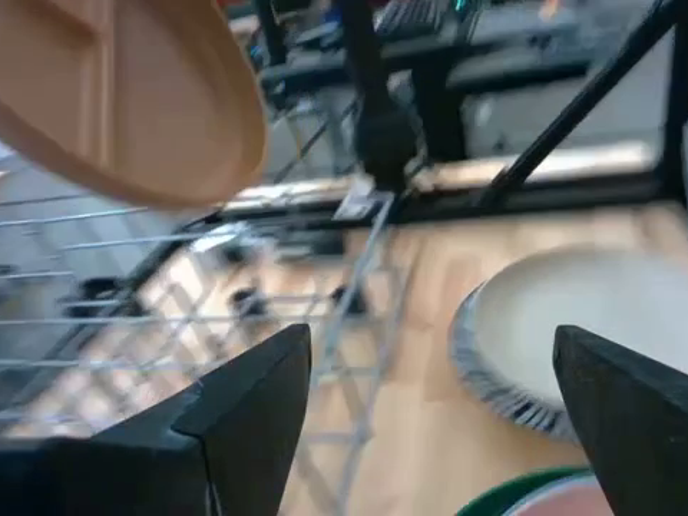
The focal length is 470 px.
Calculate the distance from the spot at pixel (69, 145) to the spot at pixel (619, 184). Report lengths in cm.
58.9

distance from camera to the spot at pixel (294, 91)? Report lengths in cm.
109.5

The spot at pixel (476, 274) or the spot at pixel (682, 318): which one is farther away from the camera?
spot at pixel (476, 274)

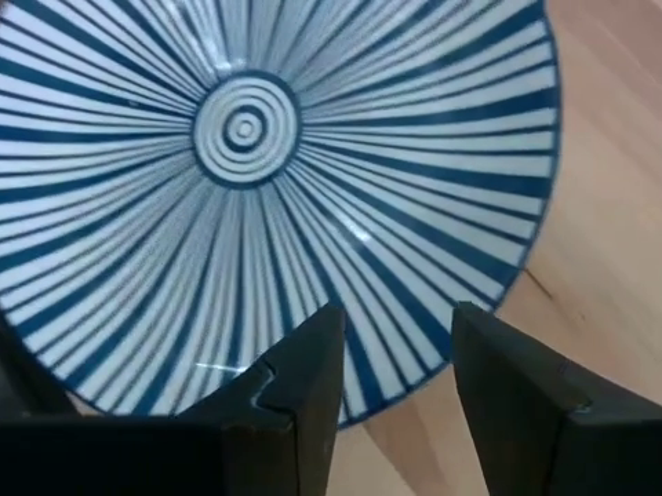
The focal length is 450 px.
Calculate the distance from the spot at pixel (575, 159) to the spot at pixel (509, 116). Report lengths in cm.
3.4

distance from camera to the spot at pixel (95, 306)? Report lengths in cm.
17.0

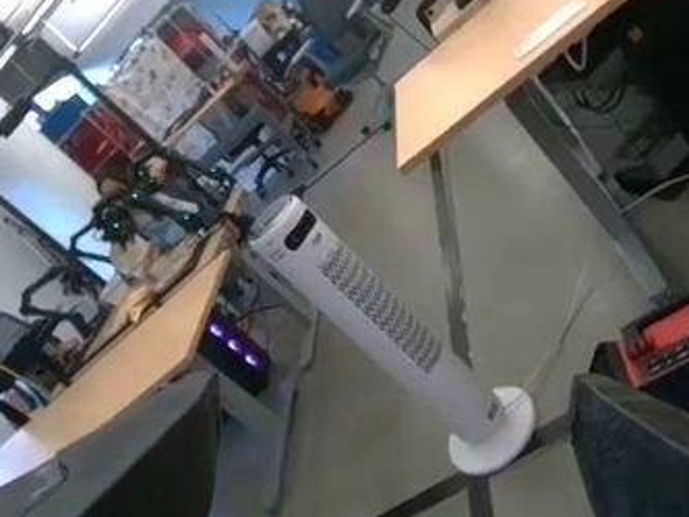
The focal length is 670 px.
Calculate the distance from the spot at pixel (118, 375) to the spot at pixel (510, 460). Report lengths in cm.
152.9

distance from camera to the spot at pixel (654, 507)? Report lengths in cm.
8.2

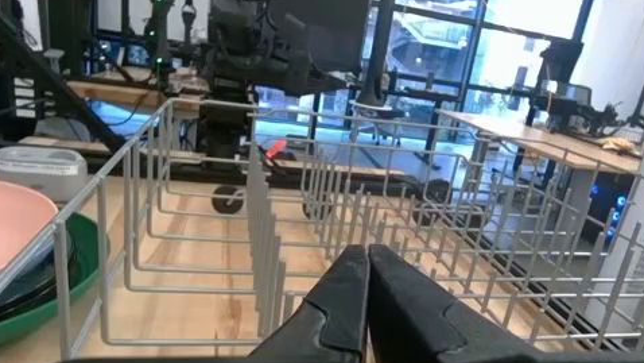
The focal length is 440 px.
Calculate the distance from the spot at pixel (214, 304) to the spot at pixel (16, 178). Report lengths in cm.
34.7

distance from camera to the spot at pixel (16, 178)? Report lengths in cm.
56.2

